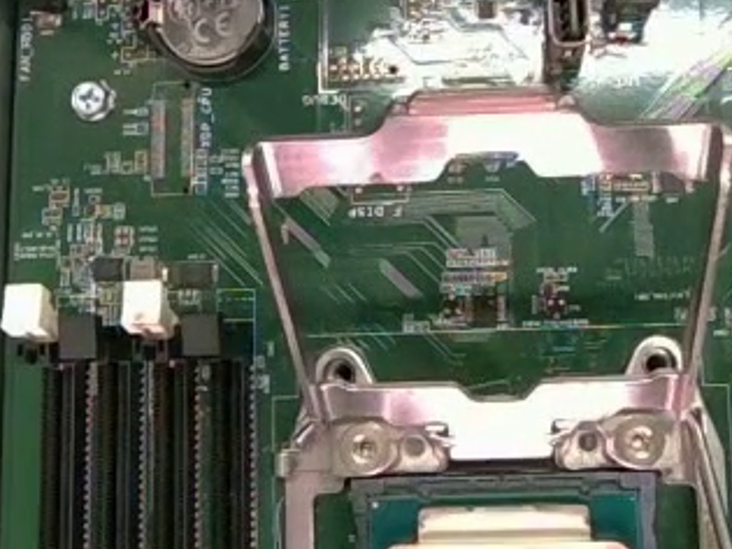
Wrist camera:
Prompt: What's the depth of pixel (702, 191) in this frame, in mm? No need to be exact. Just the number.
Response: 159

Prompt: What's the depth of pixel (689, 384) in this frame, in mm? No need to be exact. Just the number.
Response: 153

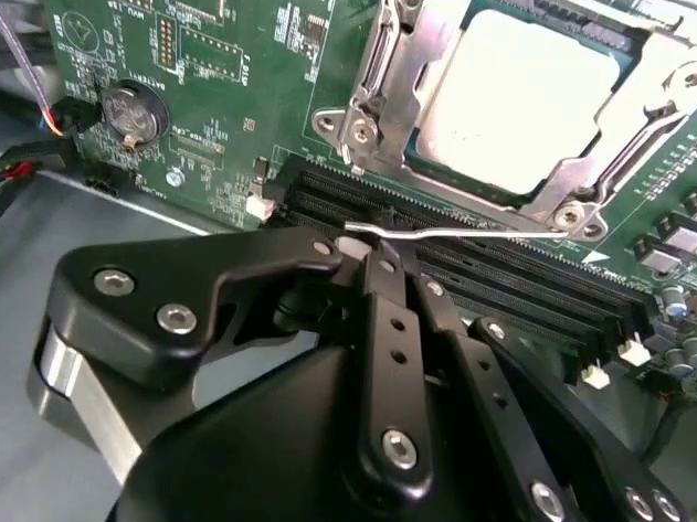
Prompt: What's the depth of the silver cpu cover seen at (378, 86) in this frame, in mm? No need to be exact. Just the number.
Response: 122

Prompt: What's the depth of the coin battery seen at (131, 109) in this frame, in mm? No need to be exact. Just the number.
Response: 148

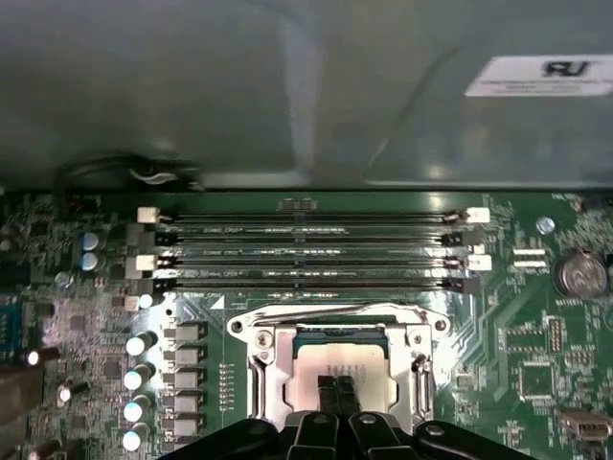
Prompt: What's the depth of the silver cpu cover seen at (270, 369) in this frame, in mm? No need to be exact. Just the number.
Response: 169

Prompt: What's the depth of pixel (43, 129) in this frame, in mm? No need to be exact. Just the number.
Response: 112

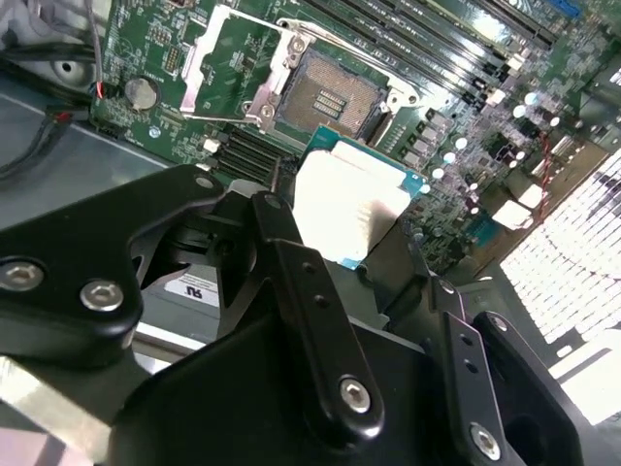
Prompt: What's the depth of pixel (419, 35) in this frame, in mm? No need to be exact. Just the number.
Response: 231

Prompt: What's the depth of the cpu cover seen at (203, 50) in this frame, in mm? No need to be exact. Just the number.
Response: 192

